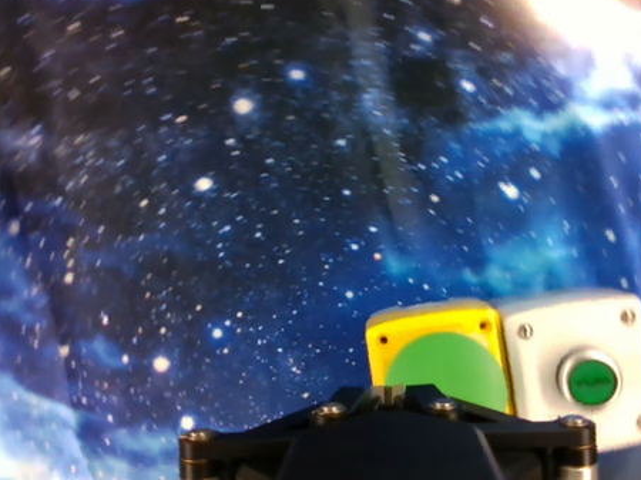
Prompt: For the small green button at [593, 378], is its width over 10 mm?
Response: Yes.

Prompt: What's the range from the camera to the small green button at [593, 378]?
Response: 0.311 m.

